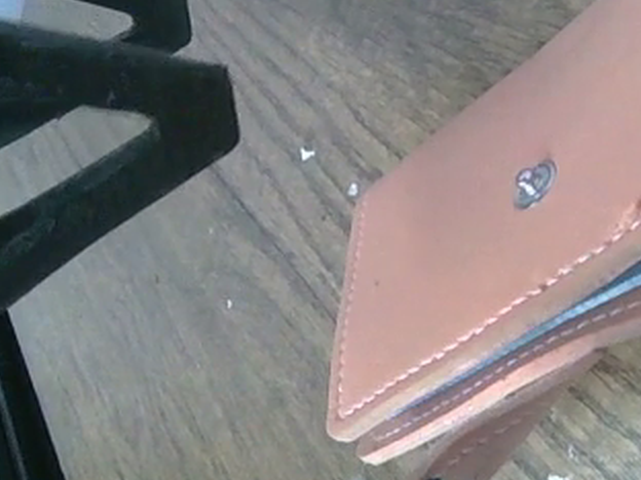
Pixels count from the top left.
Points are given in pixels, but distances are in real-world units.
direct distance the point at column 249, row 275–the point at column 321, row 216 - 4.2 centimeters.
the point at column 516, row 335 ↔ the point at column 516, row 185 distance - 3.0 centimeters.
the point at column 516, row 185 z-depth - 13.0 centimeters.
